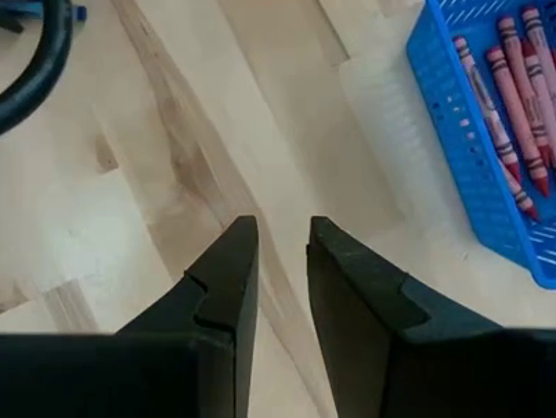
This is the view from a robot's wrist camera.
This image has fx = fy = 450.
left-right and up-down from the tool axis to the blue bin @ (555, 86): Right: 0.167 meters, up: 0.008 meters
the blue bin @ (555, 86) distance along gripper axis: 0.162 meters
